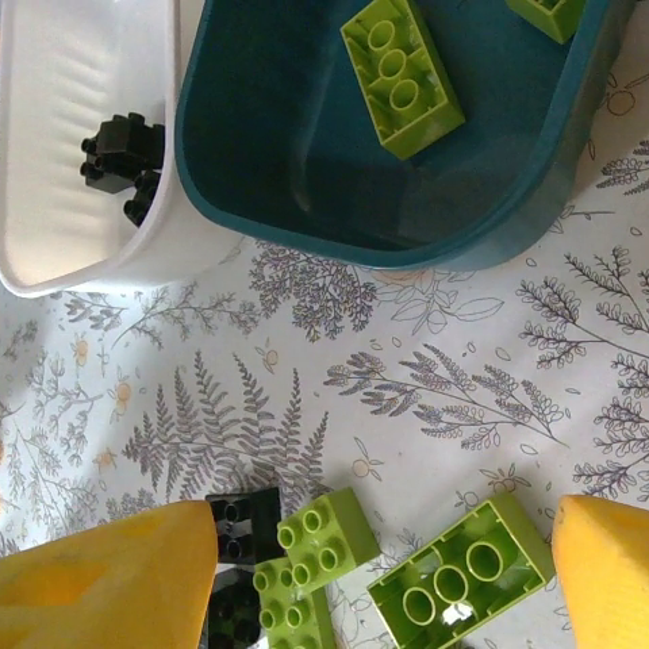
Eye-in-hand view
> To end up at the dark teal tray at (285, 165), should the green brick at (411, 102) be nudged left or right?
Left.
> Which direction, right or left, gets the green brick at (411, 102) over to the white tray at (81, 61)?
Left.
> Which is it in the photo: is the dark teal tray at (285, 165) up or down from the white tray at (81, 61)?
Down.
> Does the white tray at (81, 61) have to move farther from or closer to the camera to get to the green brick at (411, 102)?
Closer.
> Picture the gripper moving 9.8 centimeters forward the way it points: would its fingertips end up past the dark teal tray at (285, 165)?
No.
